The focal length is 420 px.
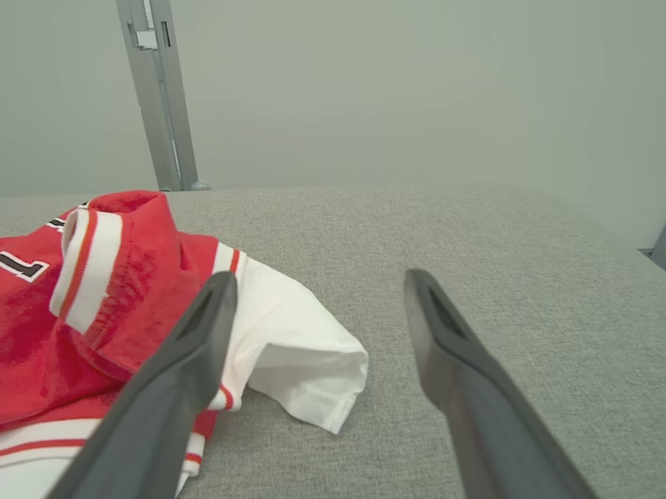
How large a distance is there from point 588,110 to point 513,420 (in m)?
0.827

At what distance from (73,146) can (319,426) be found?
696mm

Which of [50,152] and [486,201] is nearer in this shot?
[486,201]

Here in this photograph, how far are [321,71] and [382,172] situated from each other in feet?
0.673

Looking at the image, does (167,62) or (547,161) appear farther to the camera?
(547,161)

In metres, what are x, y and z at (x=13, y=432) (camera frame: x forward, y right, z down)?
(0.179, -0.145, 0.084)

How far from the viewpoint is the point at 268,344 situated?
19.2cm

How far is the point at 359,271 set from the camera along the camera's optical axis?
1.021 ft

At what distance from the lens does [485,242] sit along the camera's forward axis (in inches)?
14.18

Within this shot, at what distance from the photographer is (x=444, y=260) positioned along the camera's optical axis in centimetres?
33.2

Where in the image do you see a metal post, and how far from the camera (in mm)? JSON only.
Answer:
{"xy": [156, 63], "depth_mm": 637}

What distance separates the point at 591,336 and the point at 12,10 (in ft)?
2.643

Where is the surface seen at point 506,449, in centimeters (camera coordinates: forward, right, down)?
(6.5, 2.6, 3.0)

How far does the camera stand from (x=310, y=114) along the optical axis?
2.309ft

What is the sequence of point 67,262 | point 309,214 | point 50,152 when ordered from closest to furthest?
point 67,262, point 309,214, point 50,152

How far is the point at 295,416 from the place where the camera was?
20.9 centimetres

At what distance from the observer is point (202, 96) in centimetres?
67.3

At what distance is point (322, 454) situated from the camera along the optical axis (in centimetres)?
19.5
